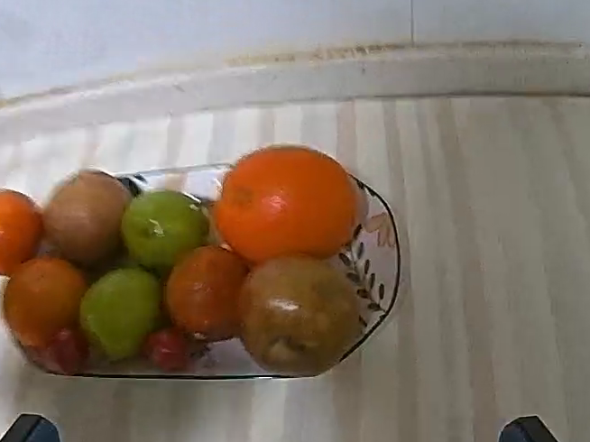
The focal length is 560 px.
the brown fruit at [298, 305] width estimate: 6.0 cm
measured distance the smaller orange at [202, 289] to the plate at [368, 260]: 10.7 cm
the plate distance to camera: 34.5 cm
